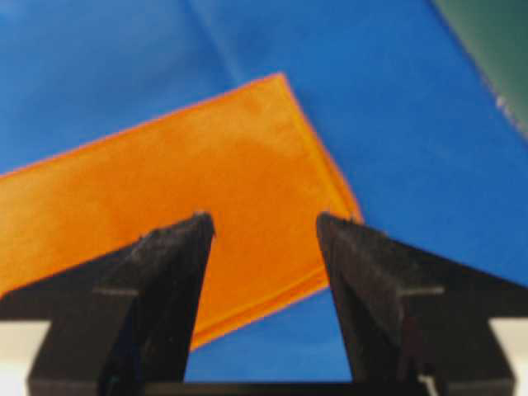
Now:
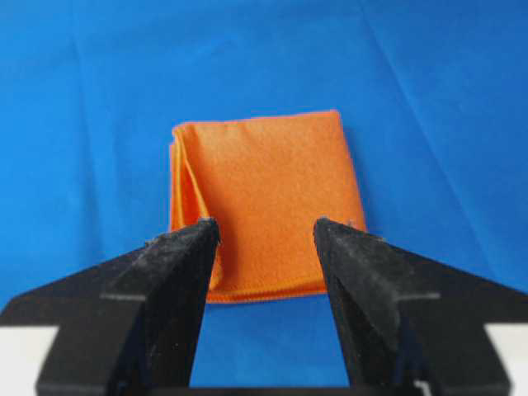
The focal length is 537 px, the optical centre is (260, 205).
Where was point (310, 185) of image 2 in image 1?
[121, 229]
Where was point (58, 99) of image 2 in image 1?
out of view
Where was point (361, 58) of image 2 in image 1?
[174, 44]
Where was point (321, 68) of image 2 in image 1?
[125, 64]
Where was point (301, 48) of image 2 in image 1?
[98, 38]
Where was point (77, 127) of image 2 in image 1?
out of view
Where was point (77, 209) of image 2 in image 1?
out of view
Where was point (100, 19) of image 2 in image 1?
out of view
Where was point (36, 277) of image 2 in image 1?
out of view
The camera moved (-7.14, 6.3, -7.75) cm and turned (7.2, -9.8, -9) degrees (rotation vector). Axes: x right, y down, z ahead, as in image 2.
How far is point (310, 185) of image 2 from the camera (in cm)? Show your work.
In image 1: (121, 229)
Lens distortion: small
With the camera's turn undone = (121, 229) rotated by (-7.2, 9.8, 9) degrees = (207, 281)
Parallax in x = 207 - 310 = -103 px
Pixels from centre = 207 - 260 = -53 px
Depth = (focal length * move right - pixels from centre * move ahead) / parallax = (537 * (-7.14) - (-53) * (-7.75)) / (-103) = (-3834.18 - 410.75) / (-103) = -4244.93 / (-103) = 41.2 cm
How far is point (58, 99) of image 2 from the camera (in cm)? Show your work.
In image 1: out of view, so can't triangulate
Depth ≈ 48.9 cm
